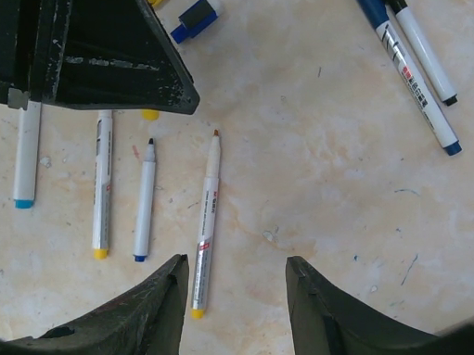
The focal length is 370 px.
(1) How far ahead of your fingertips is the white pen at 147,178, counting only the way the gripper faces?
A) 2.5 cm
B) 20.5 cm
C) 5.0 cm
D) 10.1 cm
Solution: D)
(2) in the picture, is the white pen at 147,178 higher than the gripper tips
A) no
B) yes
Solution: B)
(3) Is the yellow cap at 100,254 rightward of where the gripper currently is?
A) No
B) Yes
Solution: A)
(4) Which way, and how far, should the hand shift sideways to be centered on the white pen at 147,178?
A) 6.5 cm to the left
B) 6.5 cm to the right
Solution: A)
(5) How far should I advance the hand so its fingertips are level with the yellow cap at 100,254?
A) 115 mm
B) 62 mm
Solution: B)
